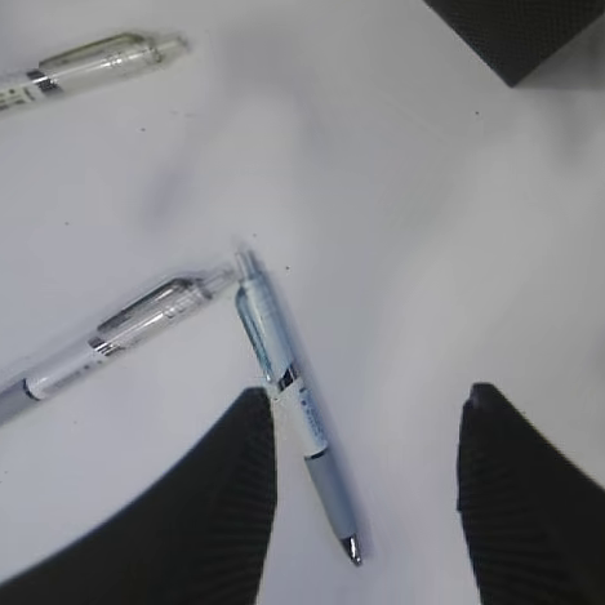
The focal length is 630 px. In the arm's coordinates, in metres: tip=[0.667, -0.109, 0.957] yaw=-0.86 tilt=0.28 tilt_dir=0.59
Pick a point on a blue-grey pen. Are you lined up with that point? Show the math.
Blue-grey pen: at (294, 399)
Where the gripper would land: (345, 273)
Error right in the picture ~ -0.023 m
Error up in the picture ~ -0.053 m
Picture right, in the arm's axes = (cos(yaw), sin(yaw)) = (cos(-0.86), sin(-0.86)) = (0.652, -0.758)
Picture up, in the arm's axes = (-sin(yaw), cos(yaw)) = (0.758, 0.652)
Move = error right * picture right + error up * picture up = -0.023 * (0.652, -0.758) + (-0.053) * (0.758, 0.652) = (-0.055, -0.017) m
New position = tip + move = (0.667, -0.109) + (-0.055, -0.017) = (0.612, -0.126) m
Distance to move = sqrt((-0.055)**2 + (-0.017)**2) = 0.058 m
Lined up (within 0.02 m)? 0.058 >= 0.02, so no
